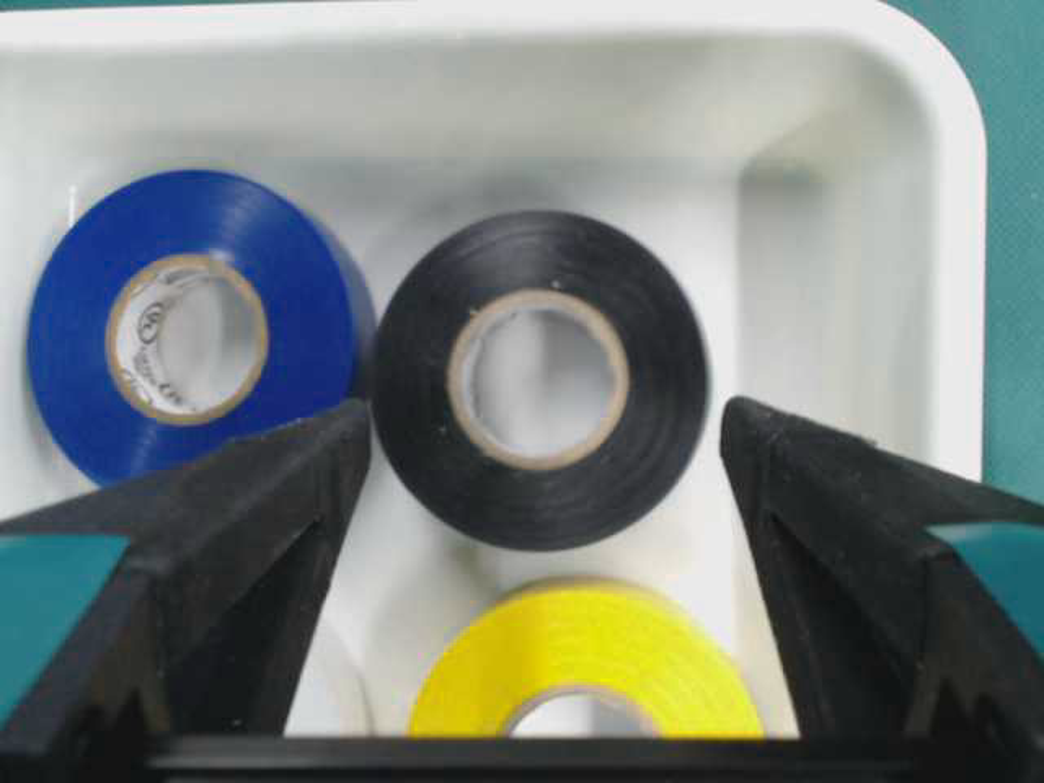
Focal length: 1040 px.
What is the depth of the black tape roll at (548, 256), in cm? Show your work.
True size ≈ 6.7 cm
Edge pixels: (540, 212), (540, 548)
Size in the image = 548 - 212 = 336 px
Distance from the camera = focal length × true size / size in the image = 1040 × 6.7 / 336 = 20.7 cm
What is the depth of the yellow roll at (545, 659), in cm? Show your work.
True size ≈ 5.8 cm
Edge pixels: (441, 659), (728, 659)
Size in the image = 728 - 441 = 287 px
Distance from the camera = focal length × true size / size in the image = 1040 × 5.8 / 287 = 21.0 cm
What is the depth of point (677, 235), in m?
0.228
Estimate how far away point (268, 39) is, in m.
0.195
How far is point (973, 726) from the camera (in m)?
0.089
